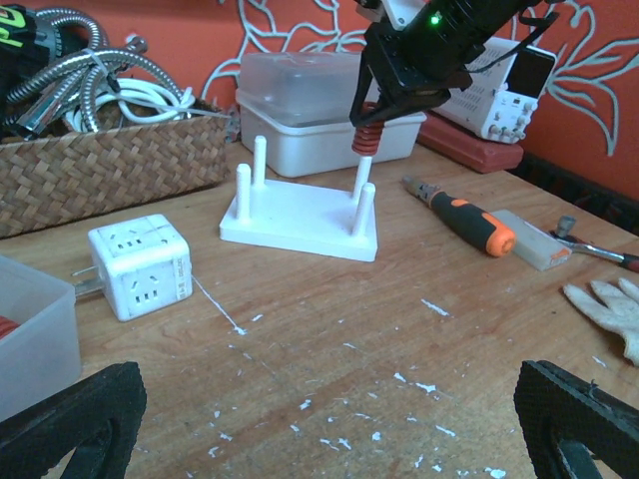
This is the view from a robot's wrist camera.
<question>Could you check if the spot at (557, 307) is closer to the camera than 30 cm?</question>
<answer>nope</answer>
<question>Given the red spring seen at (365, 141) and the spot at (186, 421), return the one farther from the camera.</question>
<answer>The red spring seen at (365, 141) is deeper.</answer>
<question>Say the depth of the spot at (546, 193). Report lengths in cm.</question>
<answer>It's roughly 61.0 cm from the lens.</answer>
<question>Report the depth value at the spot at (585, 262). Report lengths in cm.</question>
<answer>Around 45.2 cm.</answer>
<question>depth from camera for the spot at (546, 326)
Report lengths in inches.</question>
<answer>The spot at (546, 326) sits about 13.8 in away.</answer>
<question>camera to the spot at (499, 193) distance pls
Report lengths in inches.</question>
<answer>Approximately 23.0 in.</answer>
